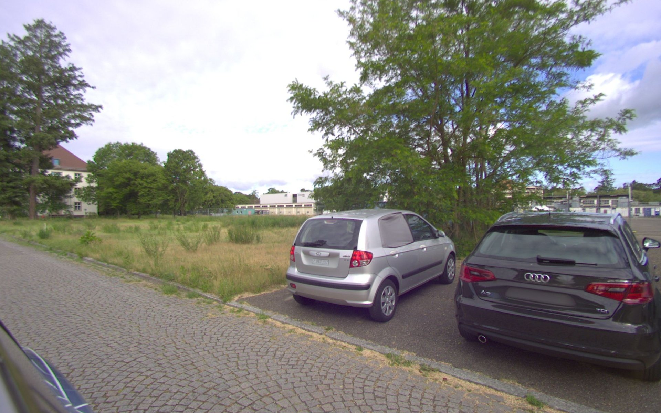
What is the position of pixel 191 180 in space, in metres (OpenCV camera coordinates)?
(-20.81, -3.69, 53.45)

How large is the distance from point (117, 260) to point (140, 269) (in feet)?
5.90

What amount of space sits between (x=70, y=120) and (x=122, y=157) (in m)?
26.3

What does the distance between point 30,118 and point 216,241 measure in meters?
54.8

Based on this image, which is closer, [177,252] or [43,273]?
[43,273]

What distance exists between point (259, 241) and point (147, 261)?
563 cm

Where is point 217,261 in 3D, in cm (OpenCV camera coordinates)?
(-306, 156, 973)

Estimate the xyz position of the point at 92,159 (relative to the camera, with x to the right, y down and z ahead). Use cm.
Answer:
(-5304, -1007, 7828)

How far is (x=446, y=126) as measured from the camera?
392 inches

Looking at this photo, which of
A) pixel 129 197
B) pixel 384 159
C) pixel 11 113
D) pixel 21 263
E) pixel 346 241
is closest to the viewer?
pixel 346 241

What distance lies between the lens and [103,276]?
8.10 meters

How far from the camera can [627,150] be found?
11356 mm

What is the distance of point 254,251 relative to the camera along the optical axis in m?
11.5

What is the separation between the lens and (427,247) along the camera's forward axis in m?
5.60

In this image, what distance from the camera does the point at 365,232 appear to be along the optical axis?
18.1 ft

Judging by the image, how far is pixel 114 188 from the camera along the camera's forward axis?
2525 inches

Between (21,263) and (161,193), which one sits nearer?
(21,263)

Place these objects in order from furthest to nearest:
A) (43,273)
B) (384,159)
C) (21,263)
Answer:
1. (21,263)
2. (43,273)
3. (384,159)

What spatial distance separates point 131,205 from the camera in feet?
211

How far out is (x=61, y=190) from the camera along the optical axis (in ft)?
172

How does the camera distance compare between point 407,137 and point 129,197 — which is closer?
point 407,137

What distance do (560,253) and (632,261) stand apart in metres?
0.47

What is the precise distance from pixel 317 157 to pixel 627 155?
36.3ft
